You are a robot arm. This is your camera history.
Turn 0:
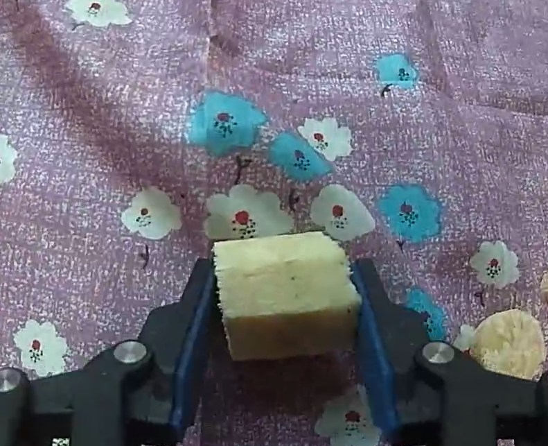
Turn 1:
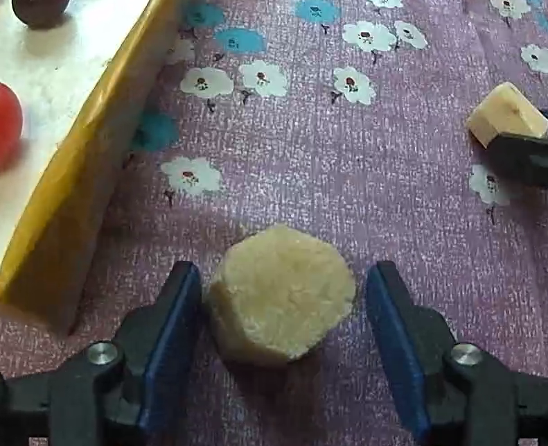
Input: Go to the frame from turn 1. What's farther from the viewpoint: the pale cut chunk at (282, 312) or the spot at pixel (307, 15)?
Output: The spot at pixel (307, 15)
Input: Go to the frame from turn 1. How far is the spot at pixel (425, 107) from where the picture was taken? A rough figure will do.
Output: Roughly 0.18 meters
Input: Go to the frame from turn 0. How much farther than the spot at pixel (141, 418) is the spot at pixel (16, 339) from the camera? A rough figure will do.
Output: Roughly 0.05 meters
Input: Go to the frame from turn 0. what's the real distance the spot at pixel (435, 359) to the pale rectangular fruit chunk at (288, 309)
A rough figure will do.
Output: Roughly 0.04 meters
